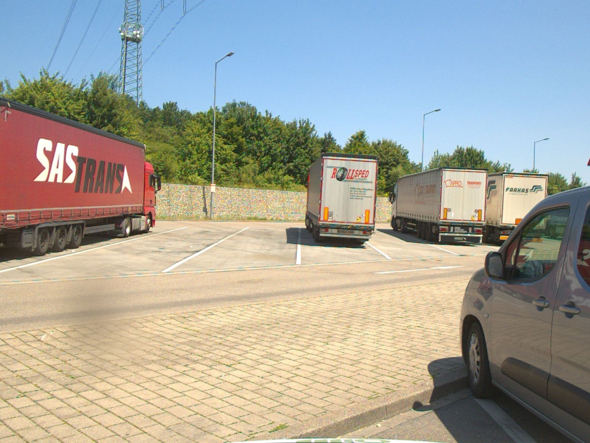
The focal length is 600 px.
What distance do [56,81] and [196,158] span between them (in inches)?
476

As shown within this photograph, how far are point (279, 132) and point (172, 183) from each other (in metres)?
15.4

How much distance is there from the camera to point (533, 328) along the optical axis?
415cm

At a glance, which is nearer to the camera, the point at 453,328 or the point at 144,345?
the point at 144,345

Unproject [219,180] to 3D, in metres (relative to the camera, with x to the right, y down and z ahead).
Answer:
(-6.60, -3.42, 52.16)

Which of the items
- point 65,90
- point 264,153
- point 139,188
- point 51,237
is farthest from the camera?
point 264,153

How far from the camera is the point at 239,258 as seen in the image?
781 inches

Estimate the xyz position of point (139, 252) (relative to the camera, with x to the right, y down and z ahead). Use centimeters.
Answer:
(-526, 100, 2033)

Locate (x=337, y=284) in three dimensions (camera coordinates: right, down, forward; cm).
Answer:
(95, 132, 1319)

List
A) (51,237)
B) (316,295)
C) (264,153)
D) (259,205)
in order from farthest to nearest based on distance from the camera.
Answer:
(264,153) > (259,205) > (51,237) > (316,295)

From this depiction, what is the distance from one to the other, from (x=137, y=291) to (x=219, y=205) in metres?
38.1

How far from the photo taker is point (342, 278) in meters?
14.5

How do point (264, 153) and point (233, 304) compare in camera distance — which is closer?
point (233, 304)

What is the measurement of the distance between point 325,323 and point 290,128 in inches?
2236

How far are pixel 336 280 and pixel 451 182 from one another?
64.6 ft

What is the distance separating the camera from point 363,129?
229 feet

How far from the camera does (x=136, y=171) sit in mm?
26835

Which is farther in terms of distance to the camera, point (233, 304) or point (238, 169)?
point (238, 169)

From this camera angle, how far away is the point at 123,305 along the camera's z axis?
9635 mm

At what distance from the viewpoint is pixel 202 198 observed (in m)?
48.5

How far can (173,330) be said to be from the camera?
281 inches

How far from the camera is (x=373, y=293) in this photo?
10567 millimetres

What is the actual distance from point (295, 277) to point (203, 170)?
37.8m
